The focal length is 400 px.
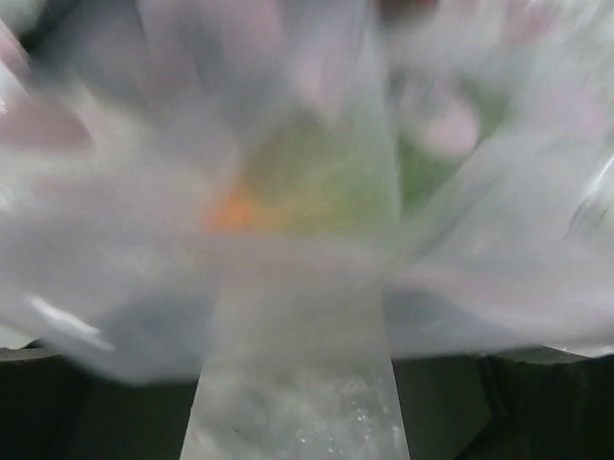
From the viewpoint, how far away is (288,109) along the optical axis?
0.195 m

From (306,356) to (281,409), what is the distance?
0.080 feet

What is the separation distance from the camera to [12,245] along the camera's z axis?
0.692ft

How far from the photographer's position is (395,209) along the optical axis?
0.597 feet

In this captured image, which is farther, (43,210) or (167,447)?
(43,210)

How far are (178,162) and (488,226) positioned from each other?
0.499 feet

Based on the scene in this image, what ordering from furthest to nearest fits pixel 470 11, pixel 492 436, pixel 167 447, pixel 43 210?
pixel 43 210 → pixel 470 11 → pixel 167 447 → pixel 492 436

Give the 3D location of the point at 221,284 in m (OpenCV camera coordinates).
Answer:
(-0.041, 0.026, 0.190)

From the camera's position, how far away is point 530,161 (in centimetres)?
17.5

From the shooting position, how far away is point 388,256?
0.180 m

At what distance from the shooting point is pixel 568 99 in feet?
0.583

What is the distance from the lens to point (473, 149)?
7.09 inches

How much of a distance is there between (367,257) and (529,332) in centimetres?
7.4

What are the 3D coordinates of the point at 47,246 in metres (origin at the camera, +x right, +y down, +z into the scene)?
(-0.136, 0.009, 0.209)

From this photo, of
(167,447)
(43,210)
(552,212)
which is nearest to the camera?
(167,447)

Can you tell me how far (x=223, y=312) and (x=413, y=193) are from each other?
104 millimetres

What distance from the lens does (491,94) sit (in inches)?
7.22

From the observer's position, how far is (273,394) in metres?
0.174

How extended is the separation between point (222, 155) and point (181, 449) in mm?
131

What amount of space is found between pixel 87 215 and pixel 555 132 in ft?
0.766

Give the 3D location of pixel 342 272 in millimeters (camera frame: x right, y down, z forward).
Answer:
(16, 20, 182)

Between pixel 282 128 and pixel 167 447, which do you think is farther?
pixel 282 128
